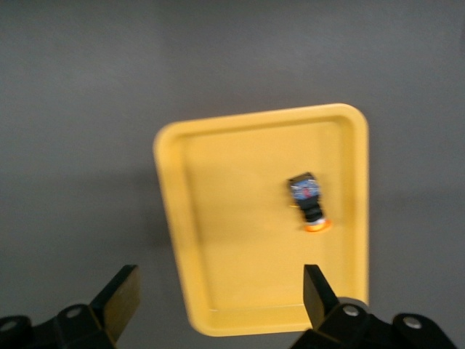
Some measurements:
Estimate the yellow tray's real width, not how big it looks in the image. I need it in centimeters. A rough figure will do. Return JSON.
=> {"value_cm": 27}
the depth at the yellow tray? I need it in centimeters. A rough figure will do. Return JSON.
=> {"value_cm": 42}
